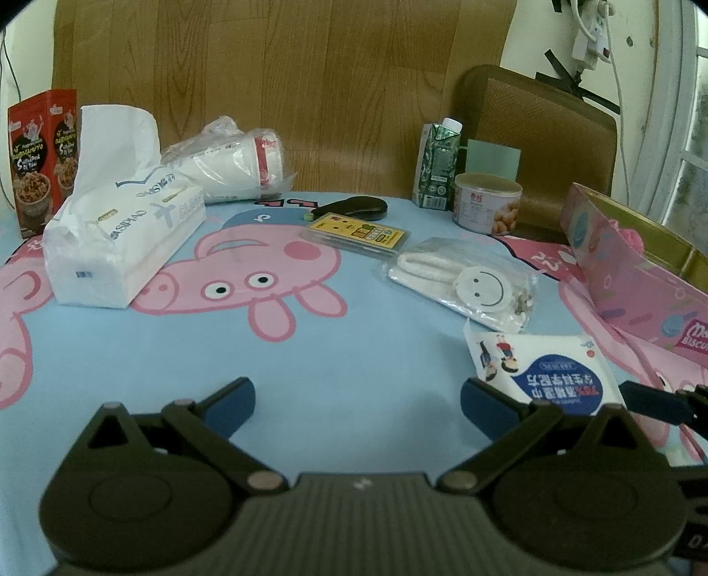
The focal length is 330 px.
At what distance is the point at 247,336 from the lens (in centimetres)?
18.0

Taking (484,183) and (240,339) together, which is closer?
(240,339)

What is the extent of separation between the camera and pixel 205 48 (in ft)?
1.043

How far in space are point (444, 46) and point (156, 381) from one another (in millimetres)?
515

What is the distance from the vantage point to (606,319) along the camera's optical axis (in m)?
0.239

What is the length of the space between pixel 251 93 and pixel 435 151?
271mm

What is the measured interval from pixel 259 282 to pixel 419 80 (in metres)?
0.385

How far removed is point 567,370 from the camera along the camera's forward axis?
6.50 inches

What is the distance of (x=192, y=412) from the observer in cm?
8.8

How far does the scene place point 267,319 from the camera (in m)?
0.195

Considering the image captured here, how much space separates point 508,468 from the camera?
0.207ft

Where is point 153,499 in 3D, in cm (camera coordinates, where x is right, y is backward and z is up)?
(-4.1, -4.6, -3.7)

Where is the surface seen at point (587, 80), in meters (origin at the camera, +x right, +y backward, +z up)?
(0.407, -0.387, 0.408)

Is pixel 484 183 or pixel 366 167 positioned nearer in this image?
pixel 484 183

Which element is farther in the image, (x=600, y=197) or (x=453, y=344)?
(x=600, y=197)

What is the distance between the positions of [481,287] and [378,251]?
90 mm

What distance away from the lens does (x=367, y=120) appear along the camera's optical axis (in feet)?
1.396

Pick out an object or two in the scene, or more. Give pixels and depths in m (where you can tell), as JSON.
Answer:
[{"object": "green carton", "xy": [438, 169], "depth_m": 0.407}, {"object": "red snack box", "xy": [40, 155]}, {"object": "soft tissue pack", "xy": [124, 239], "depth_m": 0.172}, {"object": "yellow card pack", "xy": [354, 233], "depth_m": 0.287}, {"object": "nut can", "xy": [485, 204], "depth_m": 0.343}, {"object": "black case", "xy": [354, 208], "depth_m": 0.341}]
